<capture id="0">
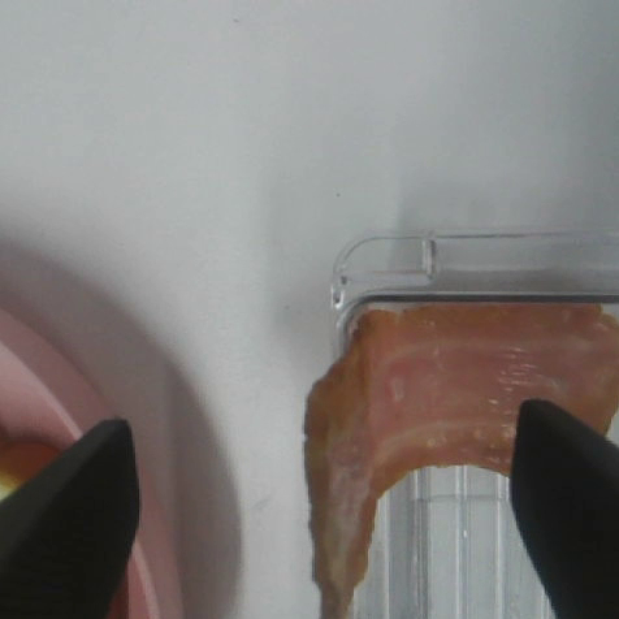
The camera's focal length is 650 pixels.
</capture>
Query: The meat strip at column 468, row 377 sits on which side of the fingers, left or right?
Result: right
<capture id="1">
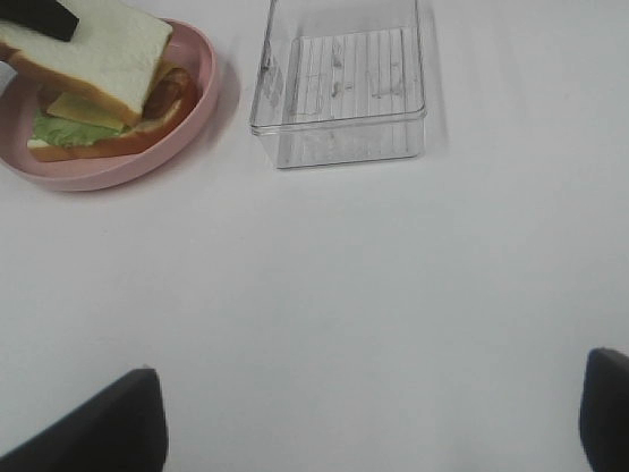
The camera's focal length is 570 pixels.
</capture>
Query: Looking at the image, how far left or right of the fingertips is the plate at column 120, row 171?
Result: 0.181 m to the left
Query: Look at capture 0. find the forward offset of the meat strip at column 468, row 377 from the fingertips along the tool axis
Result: 0.051 m
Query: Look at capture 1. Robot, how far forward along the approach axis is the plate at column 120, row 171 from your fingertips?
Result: 0.340 m
